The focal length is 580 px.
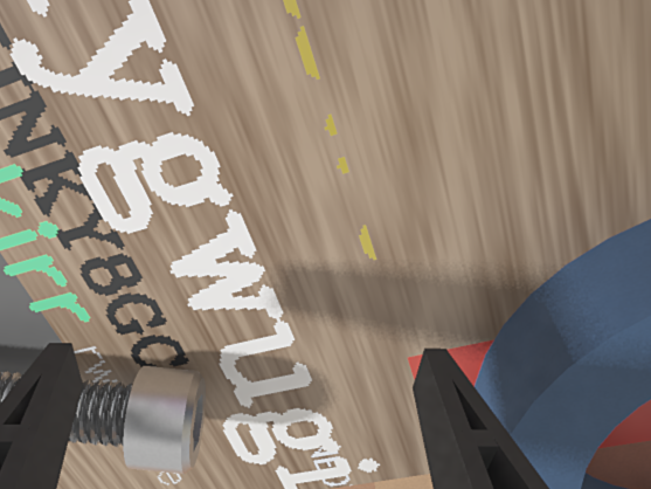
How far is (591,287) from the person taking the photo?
122 millimetres

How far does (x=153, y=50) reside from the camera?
0.107 m

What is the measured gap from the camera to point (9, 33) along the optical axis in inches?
4.15

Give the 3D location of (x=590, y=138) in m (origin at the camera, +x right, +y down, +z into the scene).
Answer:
(0.050, -0.020, 0.117)

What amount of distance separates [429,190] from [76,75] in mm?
74

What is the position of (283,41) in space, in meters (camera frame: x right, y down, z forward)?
(-0.008, -0.037, 0.107)

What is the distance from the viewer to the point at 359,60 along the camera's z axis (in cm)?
10.9

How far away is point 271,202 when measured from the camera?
0.124 meters

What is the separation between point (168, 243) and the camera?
129mm

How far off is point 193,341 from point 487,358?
0.072m

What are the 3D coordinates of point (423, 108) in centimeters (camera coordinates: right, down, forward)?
(1.8, -2.6, 11.4)

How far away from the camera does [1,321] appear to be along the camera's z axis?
141 millimetres

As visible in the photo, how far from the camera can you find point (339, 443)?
0.163 meters

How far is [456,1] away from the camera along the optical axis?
0.341 ft
